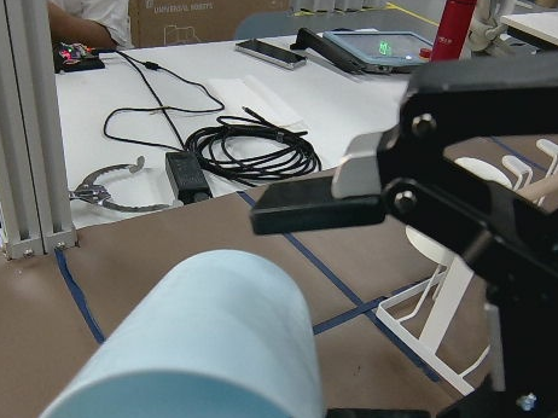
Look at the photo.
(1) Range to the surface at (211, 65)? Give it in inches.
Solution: approximately 49in
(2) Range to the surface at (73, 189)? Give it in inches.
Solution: approximately 31in
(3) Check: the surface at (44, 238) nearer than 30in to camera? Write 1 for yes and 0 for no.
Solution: 1
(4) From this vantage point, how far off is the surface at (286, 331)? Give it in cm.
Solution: approximately 16cm
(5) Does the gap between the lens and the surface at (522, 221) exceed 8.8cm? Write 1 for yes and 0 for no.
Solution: 1
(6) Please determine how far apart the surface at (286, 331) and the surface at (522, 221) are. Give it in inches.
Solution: approximately 3in
